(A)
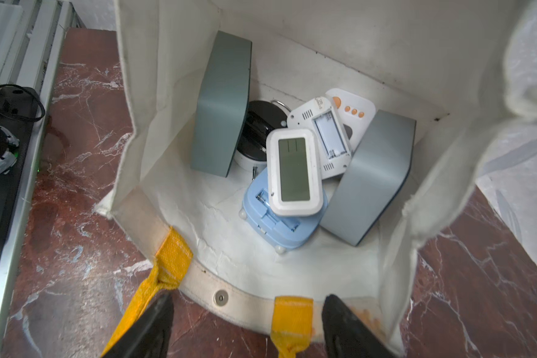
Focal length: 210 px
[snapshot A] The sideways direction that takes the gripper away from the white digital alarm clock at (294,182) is left.
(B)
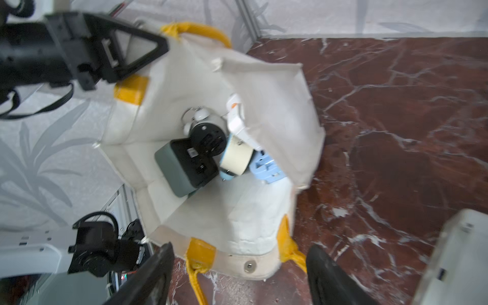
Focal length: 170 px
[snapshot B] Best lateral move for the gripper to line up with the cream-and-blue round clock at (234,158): left.
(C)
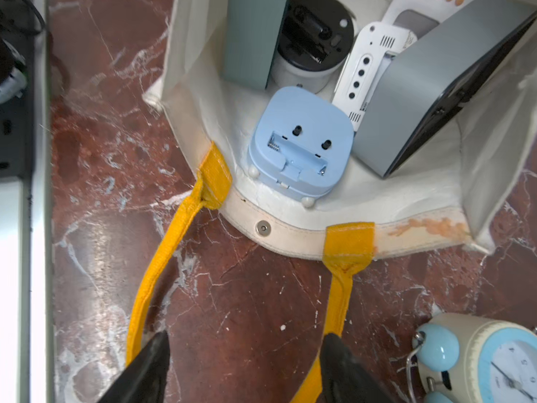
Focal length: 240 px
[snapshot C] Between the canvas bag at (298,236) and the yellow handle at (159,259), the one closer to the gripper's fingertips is the yellow handle.
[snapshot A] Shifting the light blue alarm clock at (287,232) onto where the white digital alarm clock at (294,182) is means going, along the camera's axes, 0.6 cm right, 5.2 cm up and 1.3 cm back.
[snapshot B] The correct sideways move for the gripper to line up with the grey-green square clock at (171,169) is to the left.
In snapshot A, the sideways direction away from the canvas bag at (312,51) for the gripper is left.
